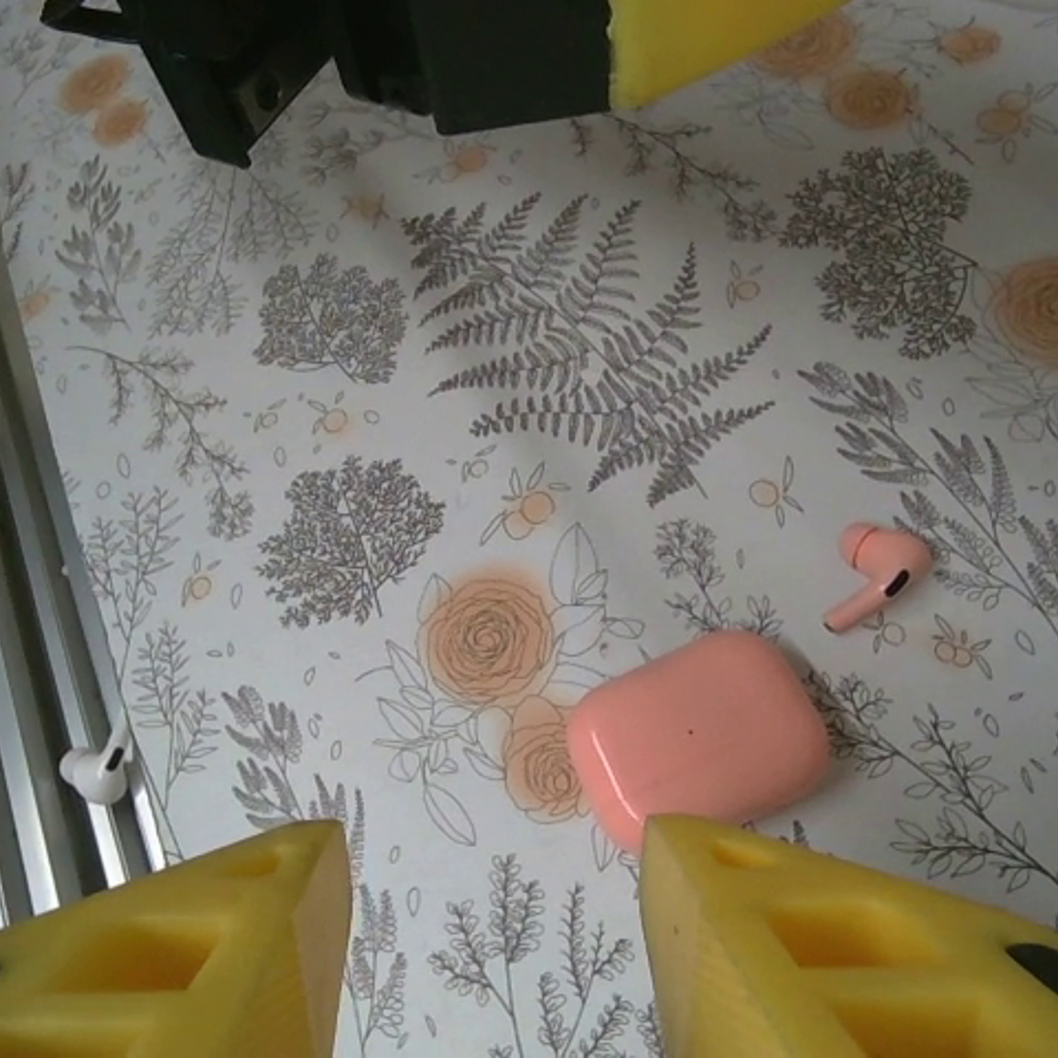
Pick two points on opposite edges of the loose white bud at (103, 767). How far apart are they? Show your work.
Actual size ≈ 2.3 cm
Opposite edges: (75, 789), (133, 745)
Size in pixels = sqrt((133 - 75)^2 + (789 - 745)^2) = 73 px
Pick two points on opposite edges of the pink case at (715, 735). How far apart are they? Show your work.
Actual size ≈ 6.1 cm
Opposite edges: (585, 798), (809, 690)
Size in pixels = sqrt((809 - 585)^2 + (798 - 690)^2) = 249 px
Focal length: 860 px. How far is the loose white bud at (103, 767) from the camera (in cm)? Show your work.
Distance from the camera = focal length * actual size / size in pixels = 860 * 2.3 / 73 = 27.1 cm
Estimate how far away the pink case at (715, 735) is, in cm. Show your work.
Distance from the camera = focal length * actual size / size in pixels = 860 * 6.1 / 249 = 21.1 cm
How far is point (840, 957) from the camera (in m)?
0.07
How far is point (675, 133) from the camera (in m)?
0.32
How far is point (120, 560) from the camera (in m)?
0.30
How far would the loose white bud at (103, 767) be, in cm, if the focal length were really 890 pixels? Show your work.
Distance from the camera = focal length * actual size / size in pixels = 890 * 2.3 / 73 = 28.0 cm
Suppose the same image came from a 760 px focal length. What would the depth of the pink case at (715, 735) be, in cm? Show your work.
Distance from the camera = focal length * actual size / size in pixels = 760 * 6.1 / 249 = 18.6 cm
